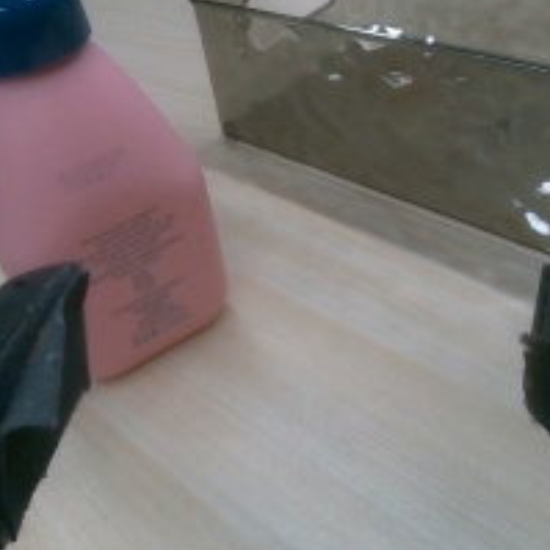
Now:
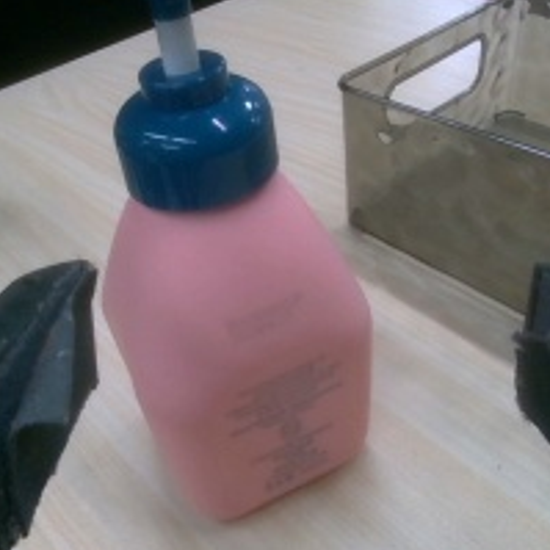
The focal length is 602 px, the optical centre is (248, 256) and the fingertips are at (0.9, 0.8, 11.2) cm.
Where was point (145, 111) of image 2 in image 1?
out of view
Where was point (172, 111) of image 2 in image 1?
out of view
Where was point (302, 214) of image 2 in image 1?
[118, 78]
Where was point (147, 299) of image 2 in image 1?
out of view
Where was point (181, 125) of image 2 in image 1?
out of view
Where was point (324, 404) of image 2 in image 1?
[170, 257]
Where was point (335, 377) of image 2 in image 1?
[174, 229]
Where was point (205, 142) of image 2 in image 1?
[13, 9]
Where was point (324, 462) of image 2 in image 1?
[187, 318]
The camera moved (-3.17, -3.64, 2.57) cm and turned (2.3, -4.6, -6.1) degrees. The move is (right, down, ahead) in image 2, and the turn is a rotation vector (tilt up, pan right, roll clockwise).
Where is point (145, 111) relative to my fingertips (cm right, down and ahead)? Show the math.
In image 1: out of view, so can't triangulate
Estimated depth ~ 13.6 cm
Right of the camera = (x - centre x) * depth / focal length = (145 - 248) * 13.6 / 602 = -2.3 cm
Down from the camera = (y - centre y) * depth / focal length = (111 - 256) * 13.6 / 602 = -3.3 cm
From the fingertips = (right, down, depth) - fingertips = (-2.3, -3.3, 13.6) - (0.9, 0.8, 11.2) = (-3.2, -4.1, 2.4) cm
Would the fingertips close on that exact spot? no
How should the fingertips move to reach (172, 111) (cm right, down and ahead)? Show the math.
In image 1: out of view, so can't triangulate
Estimated depth ~ 13.3 cm
Right of the camera = (x - centre x) * depth / focal length = (172 - 248) * 13.3 / 602 = -1.7 cm
Down from the camera = (y - centre y) * depth / focal length = (111 - 256) * 13.3 / 602 = -3.2 cm
From the fingertips = (right, down, depth) - fingertips = (-1.7, -3.2, 13.3) - (0.9, 0.8, 11.2) = (-2.6, -4.0, 2.1) cm
Would the fingertips close on that exact spot? no
